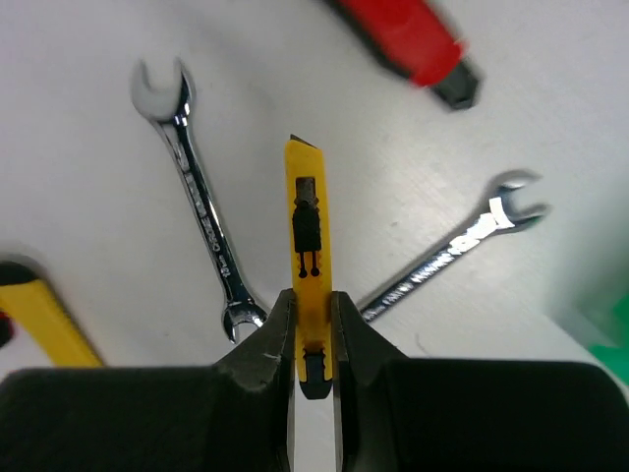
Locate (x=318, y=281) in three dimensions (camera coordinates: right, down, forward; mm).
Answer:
(0, 14, 130)

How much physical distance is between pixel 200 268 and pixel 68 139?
9.7cm

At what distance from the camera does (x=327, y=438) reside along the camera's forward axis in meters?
0.238

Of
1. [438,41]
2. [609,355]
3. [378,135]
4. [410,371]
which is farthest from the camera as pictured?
[609,355]

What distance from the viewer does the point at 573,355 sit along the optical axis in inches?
8.42

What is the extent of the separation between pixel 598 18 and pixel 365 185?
0.420ft

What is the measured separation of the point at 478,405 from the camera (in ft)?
0.104

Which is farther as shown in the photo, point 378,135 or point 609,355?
point 609,355

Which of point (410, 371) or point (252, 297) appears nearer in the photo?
point (410, 371)

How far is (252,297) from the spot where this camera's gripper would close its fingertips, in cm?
7.8

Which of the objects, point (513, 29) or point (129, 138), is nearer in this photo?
point (513, 29)

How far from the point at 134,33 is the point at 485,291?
0.730 feet

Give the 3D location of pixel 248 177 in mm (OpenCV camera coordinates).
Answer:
(-37, -32, 201)

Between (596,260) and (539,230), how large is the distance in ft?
0.115

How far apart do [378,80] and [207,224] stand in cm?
11.3

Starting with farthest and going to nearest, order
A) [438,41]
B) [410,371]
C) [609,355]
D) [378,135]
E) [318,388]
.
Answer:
[609,355] > [378,135] > [438,41] > [318,388] > [410,371]

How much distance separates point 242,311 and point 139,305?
0.203ft

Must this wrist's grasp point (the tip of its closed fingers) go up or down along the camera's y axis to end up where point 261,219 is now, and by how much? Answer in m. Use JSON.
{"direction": "up", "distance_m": 0.033}

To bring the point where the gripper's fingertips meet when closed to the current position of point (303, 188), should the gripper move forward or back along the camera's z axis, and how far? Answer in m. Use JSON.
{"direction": "back", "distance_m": 0.024}

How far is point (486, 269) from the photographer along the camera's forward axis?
20.5cm

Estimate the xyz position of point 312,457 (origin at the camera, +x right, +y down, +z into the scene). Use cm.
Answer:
(-0.5, 13.9, 24.3)

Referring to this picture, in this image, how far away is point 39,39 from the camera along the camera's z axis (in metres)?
0.191

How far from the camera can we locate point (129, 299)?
0.223 m

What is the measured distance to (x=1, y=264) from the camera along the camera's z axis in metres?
0.214

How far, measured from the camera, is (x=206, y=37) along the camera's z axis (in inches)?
7.30

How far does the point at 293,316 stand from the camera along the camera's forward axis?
11.7cm

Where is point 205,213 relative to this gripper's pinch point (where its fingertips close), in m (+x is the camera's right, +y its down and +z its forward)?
(-0.058, -0.036, 0.055)
